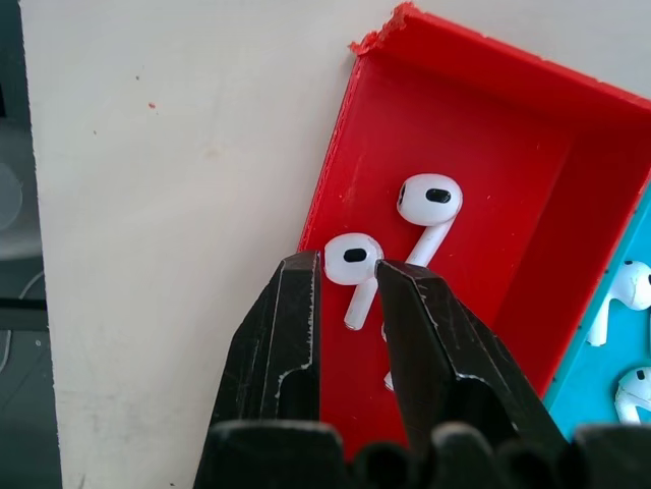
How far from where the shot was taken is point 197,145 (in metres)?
0.118

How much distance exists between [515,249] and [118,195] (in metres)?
0.124

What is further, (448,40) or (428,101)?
(428,101)

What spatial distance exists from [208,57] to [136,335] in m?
0.089

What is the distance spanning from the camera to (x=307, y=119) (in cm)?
11.7

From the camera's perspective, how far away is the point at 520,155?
120 millimetres

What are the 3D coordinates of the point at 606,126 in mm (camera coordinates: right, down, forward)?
(76, -31, 107)

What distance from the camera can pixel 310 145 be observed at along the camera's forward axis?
11.9cm

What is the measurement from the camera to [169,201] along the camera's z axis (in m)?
0.121

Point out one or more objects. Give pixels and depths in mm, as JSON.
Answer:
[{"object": "earbuds", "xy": [352, 264], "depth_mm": 115}, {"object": "red tray", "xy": [508, 194], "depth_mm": 124}]

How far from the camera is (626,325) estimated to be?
5.36 inches

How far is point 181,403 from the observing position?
13.7 centimetres

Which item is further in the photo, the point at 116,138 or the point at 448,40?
the point at 116,138

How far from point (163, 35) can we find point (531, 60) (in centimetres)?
9.4

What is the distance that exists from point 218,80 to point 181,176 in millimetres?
30

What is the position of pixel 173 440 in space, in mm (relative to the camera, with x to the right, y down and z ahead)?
(-52, 69, 140)

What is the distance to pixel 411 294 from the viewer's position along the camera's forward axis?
0.253 ft
